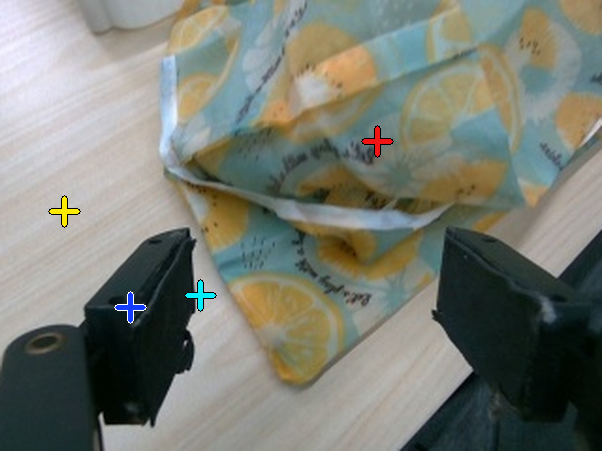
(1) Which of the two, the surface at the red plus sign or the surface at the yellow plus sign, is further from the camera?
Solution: The surface at the yellow plus sign
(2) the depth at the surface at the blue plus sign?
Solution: 0.067 m
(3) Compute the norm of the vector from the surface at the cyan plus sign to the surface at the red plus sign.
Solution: 0.095 m
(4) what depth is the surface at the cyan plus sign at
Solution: 0.169 m
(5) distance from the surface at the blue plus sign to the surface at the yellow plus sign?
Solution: 0.142 m
